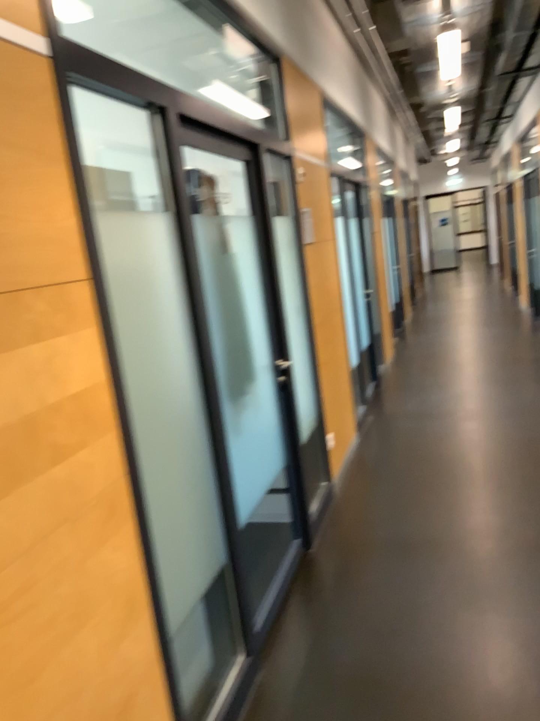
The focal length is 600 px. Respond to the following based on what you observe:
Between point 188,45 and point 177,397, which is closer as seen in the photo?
point 177,397

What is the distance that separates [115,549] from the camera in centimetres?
148

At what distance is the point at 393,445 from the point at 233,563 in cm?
255

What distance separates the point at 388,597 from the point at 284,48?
3.00 metres

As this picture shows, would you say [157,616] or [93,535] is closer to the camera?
[93,535]

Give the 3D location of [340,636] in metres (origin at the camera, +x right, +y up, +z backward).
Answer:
(0.29, -1.15, -2.46)

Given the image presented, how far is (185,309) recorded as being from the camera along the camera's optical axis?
201 cm

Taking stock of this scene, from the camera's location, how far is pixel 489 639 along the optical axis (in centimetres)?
233

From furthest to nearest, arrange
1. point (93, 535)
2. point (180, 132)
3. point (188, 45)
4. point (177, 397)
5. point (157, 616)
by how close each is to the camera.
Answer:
point (188, 45) → point (180, 132) → point (177, 397) → point (157, 616) → point (93, 535)

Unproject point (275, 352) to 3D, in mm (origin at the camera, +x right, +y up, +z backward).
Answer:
(34, 3, -2979)

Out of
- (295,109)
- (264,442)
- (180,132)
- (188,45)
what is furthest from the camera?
(188,45)

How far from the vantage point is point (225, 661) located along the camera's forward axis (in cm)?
222

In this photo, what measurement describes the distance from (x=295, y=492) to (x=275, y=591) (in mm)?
573

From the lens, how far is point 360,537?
3.22 m

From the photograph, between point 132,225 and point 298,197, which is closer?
point 132,225

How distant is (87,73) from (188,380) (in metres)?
0.95

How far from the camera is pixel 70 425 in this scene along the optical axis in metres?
1.35

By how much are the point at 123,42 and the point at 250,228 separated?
2006mm

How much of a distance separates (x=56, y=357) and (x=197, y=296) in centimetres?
82

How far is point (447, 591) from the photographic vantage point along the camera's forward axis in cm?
266

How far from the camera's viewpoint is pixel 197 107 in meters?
2.11

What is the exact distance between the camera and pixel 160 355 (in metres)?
1.85

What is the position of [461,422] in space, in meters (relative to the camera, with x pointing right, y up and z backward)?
(1.55, -0.56, -4.86)
